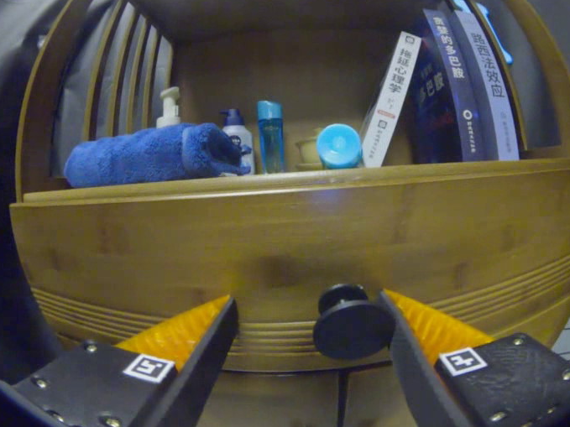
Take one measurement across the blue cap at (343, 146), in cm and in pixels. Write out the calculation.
Real size ≈ 3.3 cm
Opposite edges: (316, 146), (361, 146)
Size in the image = 361 − 316 = 45 px
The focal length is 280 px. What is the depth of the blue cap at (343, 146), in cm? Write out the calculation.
Distance from the camera = focal length × real size ÷ size in the image = 280 × 3.3 ÷ 45 = 20.5 cm
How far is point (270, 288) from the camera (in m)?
0.152
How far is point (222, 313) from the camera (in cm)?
12.2
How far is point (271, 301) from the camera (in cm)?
15.2
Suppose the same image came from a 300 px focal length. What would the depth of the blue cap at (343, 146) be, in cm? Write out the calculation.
Distance from the camera = focal length × real size ÷ size in the image = 300 × 3.3 ÷ 45 = 22.0 cm
